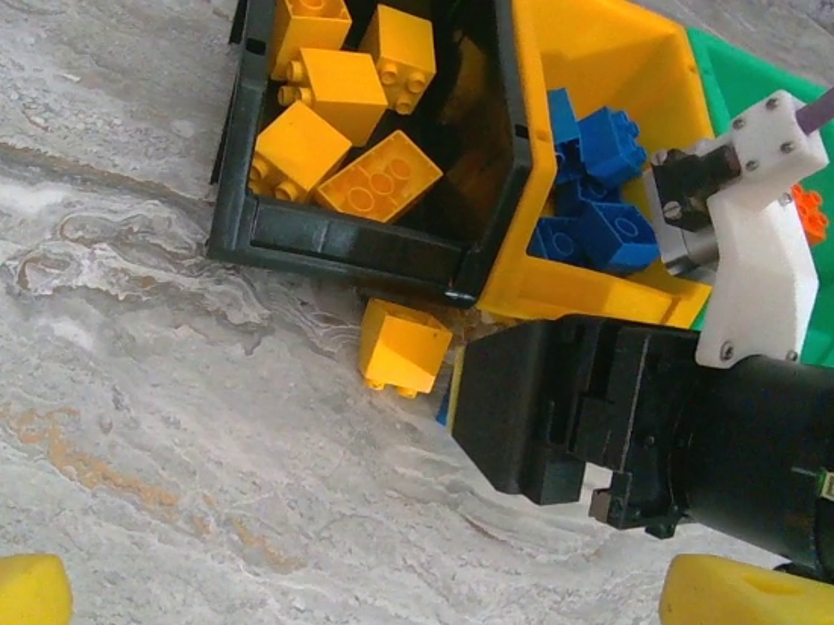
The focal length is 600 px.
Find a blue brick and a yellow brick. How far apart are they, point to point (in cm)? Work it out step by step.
Blue brick: at (616, 235), depth ≈ 29.1 cm
Yellow brick: at (337, 82), depth ≈ 27.9 cm
Gap across the image ≈ 15.3 cm
Depth gap = 29.1 - 27.9 = 1.2 cm
Total distance = √(gap across the image² + depth gap²) = √(15.3² + 1.2²) = 15.3 cm
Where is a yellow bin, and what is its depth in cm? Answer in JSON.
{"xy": [616, 53], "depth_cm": 33.9}
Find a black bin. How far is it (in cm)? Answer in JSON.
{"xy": [434, 254], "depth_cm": 25.5}
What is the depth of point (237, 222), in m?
0.225
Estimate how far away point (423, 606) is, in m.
0.242
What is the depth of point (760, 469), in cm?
15.8
